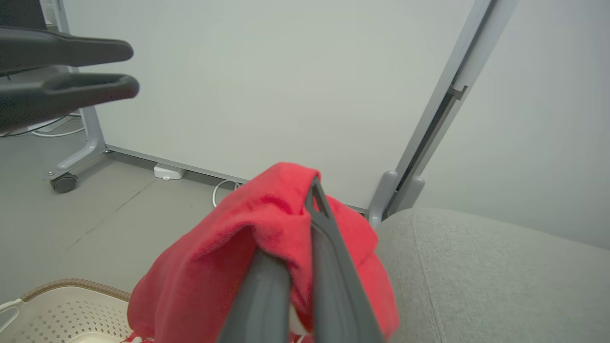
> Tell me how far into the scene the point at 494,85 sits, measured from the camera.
The point at 494,85 appears at a camera distance of 0.511 m.
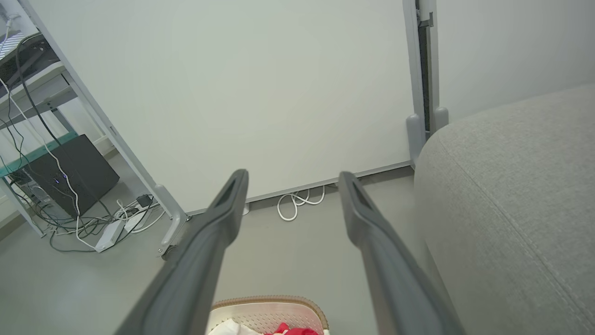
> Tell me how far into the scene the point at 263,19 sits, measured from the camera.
The point at 263,19 appears at a camera distance of 0.578 m.
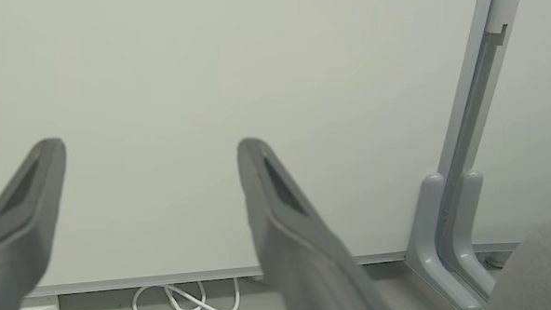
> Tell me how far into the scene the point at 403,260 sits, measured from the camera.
The point at 403,260 appears at a camera distance of 0.982 m.
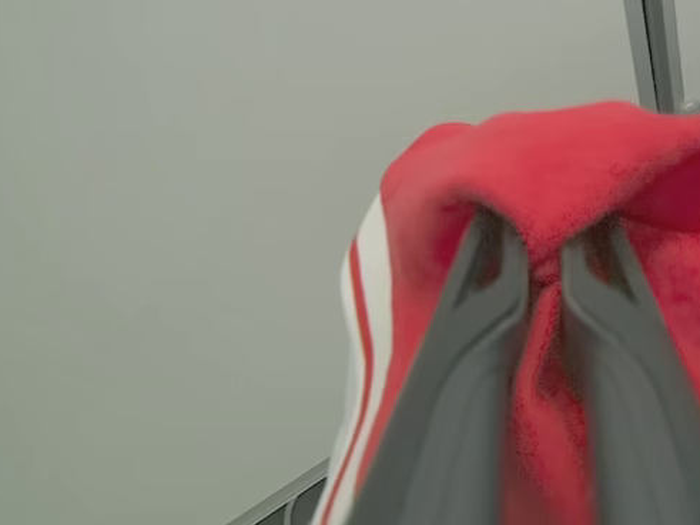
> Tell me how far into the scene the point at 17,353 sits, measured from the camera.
The point at 17,353 appears at a camera distance of 0.636 m.
